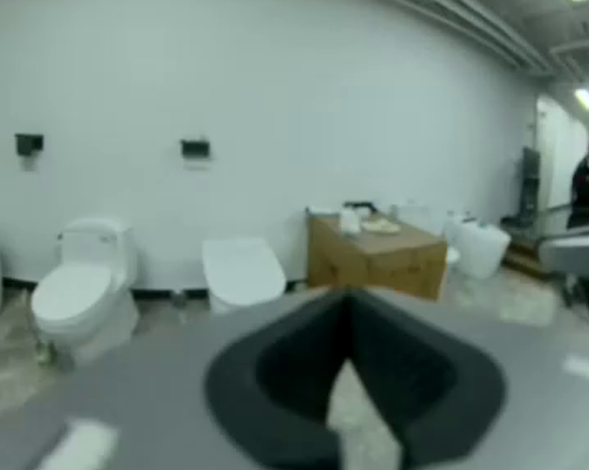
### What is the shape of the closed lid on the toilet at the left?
The closed lid is a rounded oval.

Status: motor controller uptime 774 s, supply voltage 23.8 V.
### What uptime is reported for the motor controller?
The reported motor controller uptime is 774 s.

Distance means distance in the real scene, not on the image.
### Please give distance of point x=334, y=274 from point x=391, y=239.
0.39 meters

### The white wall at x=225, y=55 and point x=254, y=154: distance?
0.67 meters

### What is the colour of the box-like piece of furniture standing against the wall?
Brown

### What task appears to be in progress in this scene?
Possibly a robot operating in a mock bathroom

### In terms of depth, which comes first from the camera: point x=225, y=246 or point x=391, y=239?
point x=391, y=239

